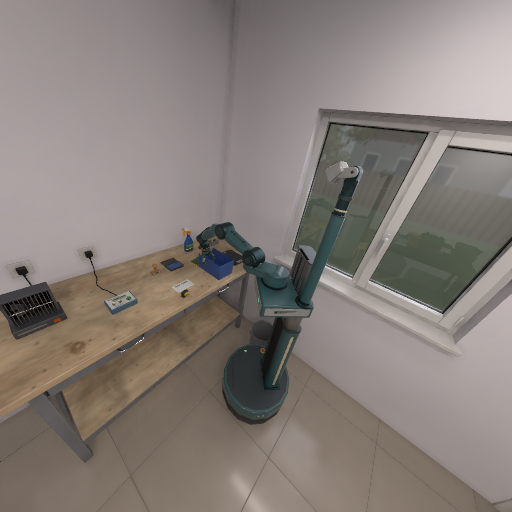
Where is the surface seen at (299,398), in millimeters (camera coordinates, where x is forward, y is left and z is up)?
(1640, -374, -1226)

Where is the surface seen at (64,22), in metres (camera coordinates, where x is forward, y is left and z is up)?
(0.796, 0.799, 0.974)

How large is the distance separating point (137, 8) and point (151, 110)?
1.323ft

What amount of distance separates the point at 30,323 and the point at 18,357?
5.67 inches

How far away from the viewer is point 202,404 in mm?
1491

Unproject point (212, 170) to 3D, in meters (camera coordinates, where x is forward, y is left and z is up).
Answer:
(1.690, 0.386, 0.758)

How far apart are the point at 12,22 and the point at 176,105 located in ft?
2.213

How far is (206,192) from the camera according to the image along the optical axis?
1.740m

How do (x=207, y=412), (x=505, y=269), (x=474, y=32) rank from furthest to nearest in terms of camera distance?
(x=207, y=412) > (x=505, y=269) > (x=474, y=32)

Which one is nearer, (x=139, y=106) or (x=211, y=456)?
(x=139, y=106)

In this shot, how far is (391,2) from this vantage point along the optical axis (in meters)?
0.870

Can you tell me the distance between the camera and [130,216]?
4.325 ft

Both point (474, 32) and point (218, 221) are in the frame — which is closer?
point (474, 32)

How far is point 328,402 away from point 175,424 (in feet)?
4.065

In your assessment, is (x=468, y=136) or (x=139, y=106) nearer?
(x=468, y=136)

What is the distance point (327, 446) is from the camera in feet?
4.588

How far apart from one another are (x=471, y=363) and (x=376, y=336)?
47.2 cm

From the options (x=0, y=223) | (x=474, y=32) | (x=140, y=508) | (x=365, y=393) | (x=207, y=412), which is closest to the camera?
(x=474, y=32)

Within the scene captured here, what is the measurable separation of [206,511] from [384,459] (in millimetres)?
1256

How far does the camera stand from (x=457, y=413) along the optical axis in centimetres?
123.9

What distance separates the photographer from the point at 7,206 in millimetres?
883

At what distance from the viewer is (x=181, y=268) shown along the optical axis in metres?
1.455

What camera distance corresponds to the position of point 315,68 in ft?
3.667
